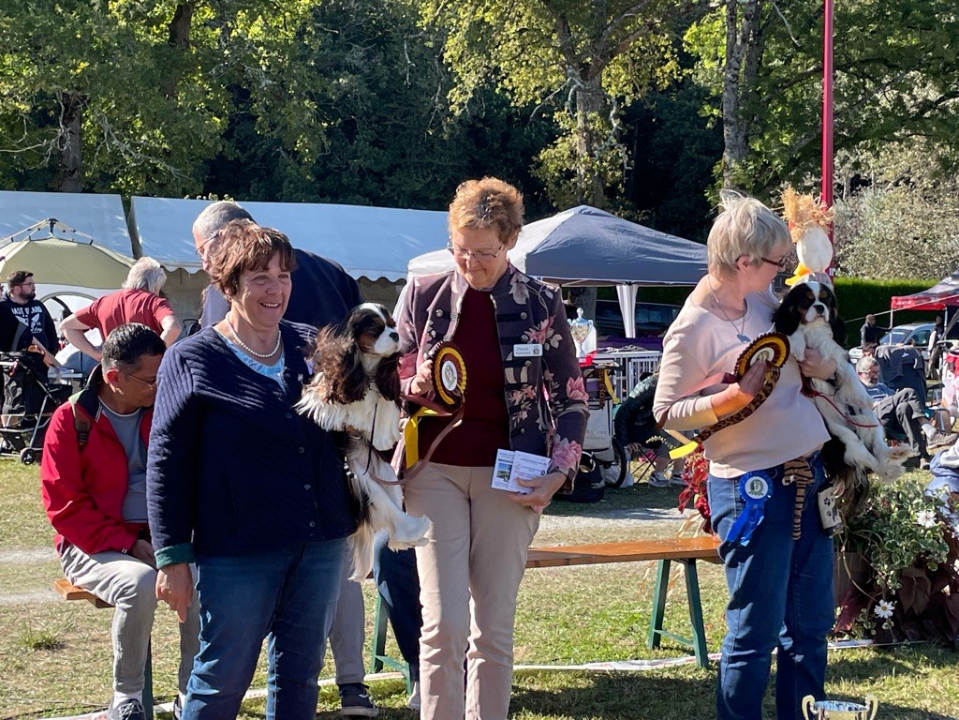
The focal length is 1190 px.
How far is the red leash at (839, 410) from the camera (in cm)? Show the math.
Edge pixels: (814, 402), (878, 422)
Physical span ≈ 21.9 cm
Apparent span = √((878 − 814)² + (422 − 402)²) = 67 px
Distance from the camera = focal length × physical span / apparent span = 1190 × 21.9 / 67 = 389.0 cm
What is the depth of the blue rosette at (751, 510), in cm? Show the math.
Edge pixels: (759, 472), (741, 546)
Physical span ≈ 22.6 cm
Apparent span = √((759 − 741)² + (546 − 472)²) = 76 px
Distance from the camera = focal length × physical span / apparent span = 1190 × 22.6 / 76 = 353.9 cm
